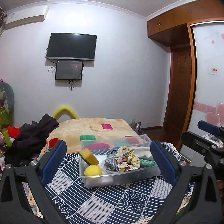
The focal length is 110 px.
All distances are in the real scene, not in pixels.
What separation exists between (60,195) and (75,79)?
4.775 ft

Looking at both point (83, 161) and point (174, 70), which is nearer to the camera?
point (83, 161)

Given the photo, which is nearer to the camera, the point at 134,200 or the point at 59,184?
the point at 134,200

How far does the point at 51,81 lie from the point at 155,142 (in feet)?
5.320

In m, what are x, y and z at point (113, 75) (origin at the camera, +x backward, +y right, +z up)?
(-1.689, 0.035, 0.594)

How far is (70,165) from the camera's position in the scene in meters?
0.320

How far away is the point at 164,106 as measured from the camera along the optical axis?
7.572 feet

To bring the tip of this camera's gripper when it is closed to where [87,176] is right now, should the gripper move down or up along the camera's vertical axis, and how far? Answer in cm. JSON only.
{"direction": "down", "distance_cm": 12.4}

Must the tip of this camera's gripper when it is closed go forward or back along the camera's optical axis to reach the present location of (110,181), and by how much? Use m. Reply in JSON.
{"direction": "forward", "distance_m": 0.120}

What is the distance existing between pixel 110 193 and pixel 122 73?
175.7cm

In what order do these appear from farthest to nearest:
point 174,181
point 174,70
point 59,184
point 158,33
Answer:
point 174,70 → point 158,33 → point 59,184 → point 174,181

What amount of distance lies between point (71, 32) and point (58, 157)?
1.809 m

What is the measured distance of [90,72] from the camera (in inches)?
60.44

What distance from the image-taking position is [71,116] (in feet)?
5.198

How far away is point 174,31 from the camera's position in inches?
47.16

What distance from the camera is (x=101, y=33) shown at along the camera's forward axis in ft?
4.585

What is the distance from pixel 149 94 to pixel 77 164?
2027mm

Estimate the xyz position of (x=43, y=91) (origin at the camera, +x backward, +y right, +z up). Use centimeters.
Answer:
(-133.2, -101.7, 30.0)

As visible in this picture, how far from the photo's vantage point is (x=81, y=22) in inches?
48.08

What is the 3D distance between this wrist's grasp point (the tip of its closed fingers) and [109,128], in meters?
0.782

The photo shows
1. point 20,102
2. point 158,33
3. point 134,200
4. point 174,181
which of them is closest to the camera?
point 174,181

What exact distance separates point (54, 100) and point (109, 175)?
4.977 feet

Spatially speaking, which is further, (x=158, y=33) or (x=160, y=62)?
(x=160, y=62)

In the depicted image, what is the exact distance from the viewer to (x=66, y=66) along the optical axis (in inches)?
51.55

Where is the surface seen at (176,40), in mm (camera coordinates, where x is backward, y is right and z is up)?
(-1492, 1336, 1449)

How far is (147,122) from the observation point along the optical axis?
2251 mm

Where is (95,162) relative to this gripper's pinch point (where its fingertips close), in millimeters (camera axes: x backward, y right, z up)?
(-153, -42, -114)
